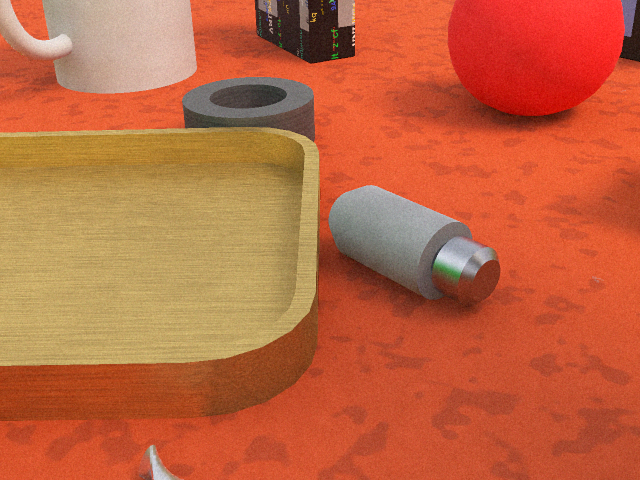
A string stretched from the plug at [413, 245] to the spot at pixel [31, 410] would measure 102 millimetres.
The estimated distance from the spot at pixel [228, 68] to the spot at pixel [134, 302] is 241 millimetres.
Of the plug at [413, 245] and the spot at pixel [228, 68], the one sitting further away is the spot at pixel [228, 68].
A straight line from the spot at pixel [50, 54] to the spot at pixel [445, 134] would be 195 millimetres long.
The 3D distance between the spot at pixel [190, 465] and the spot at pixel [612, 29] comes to 246 millimetres.
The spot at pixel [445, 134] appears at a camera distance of 333 millimetres.
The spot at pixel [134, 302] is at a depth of 217 millimetres.
